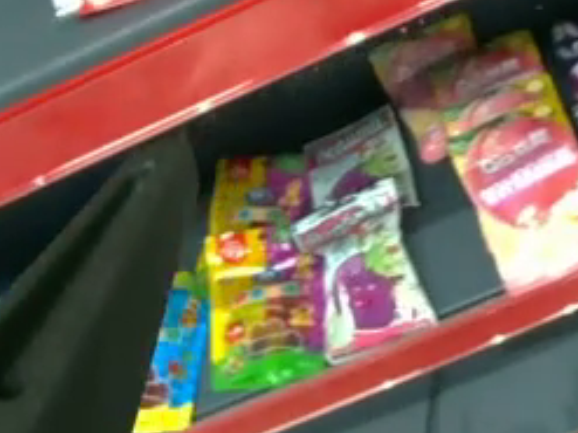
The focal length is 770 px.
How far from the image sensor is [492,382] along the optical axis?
1.01m

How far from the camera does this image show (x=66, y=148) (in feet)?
1.30

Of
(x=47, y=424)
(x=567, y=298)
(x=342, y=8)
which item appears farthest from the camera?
(x=567, y=298)

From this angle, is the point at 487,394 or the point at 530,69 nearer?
the point at 530,69

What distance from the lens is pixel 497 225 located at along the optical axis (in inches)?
27.12

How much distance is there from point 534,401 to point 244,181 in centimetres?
48.1

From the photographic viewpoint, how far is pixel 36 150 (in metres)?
0.40

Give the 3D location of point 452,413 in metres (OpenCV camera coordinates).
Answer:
(0.219, 0.264, 1.017)

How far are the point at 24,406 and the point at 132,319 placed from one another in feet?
0.08

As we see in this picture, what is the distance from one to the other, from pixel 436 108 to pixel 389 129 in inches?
2.10

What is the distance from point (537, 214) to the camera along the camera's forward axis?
2.207 feet

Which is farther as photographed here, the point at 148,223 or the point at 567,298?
the point at 567,298

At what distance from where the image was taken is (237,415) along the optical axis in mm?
731

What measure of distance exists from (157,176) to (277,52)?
26.1cm

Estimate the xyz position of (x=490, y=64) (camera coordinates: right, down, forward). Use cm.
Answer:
(20.6, -15.6, 77.2)

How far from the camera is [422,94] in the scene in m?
0.80

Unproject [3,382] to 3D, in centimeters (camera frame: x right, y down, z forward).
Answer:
(-2.9, 1.7, 8.8)

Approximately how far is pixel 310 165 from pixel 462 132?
6.90 inches

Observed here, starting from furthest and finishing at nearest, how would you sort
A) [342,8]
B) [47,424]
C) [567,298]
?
1. [567,298]
2. [342,8]
3. [47,424]

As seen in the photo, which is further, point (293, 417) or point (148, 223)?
point (293, 417)

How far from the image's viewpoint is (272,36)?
365 mm

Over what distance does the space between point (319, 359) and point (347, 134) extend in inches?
9.70

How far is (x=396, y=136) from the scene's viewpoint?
78.6 cm
